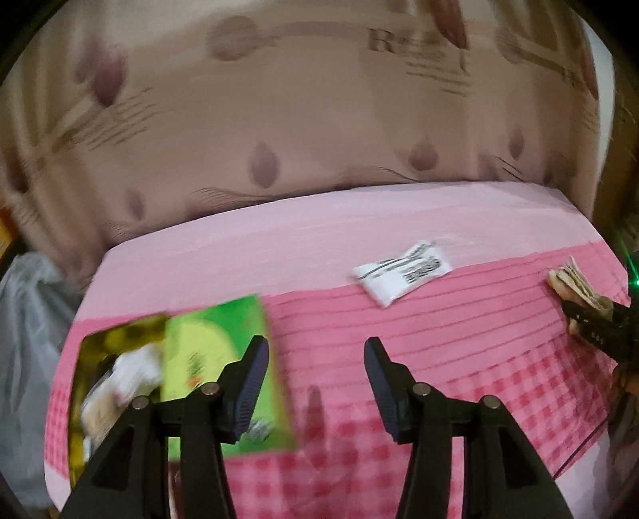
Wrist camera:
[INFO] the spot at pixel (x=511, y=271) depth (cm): 26
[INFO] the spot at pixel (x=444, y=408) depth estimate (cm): 6
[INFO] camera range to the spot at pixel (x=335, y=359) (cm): 22
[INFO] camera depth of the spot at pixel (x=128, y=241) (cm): 43
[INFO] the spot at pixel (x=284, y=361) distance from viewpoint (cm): 23
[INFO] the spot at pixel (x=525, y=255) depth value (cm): 27
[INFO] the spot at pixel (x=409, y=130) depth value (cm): 33
